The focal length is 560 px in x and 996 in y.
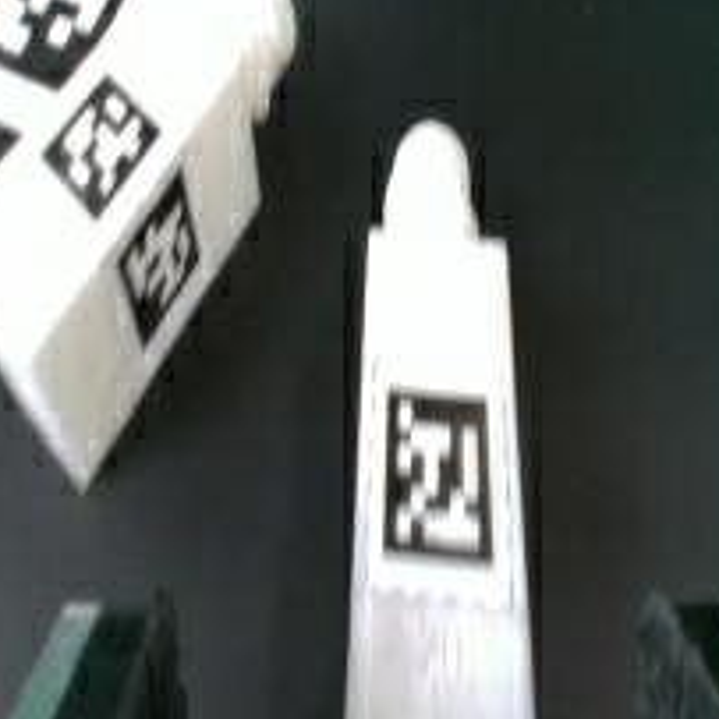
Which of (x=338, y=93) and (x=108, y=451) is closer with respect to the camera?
(x=108, y=451)

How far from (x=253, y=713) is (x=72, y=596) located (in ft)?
0.14

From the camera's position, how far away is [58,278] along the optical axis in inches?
4.68

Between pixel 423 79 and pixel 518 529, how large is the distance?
10.9cm

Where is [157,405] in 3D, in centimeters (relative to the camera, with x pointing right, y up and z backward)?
(-5.1, -0.7, -14.3)

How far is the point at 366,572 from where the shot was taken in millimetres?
98

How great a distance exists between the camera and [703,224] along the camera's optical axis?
164 mm

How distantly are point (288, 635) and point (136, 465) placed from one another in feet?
0.15

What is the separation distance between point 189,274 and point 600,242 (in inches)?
4.56

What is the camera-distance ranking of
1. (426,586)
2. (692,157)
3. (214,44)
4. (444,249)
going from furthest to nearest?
(692,157)
(214,44)
(444,249)
(426,586)

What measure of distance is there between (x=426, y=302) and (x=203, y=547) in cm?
6.1

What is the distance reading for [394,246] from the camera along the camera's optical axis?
121 mm

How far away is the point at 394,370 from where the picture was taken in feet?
0.36

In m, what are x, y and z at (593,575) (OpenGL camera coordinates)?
(0.054, -0.028, -0.129)

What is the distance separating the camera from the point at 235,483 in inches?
5.36

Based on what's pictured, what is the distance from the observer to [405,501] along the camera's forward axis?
0.334ft

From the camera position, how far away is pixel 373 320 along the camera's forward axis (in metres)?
0.12

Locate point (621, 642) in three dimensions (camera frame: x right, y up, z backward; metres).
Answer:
(0.058, -0.035, -0.124)

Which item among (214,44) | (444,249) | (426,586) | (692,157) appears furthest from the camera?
(692,157)

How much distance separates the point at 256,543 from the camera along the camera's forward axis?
131 mm

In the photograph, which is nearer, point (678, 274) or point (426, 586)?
point (426, 586)

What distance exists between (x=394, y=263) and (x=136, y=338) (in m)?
0.06

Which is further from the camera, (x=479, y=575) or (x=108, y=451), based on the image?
(x=108, y=451)
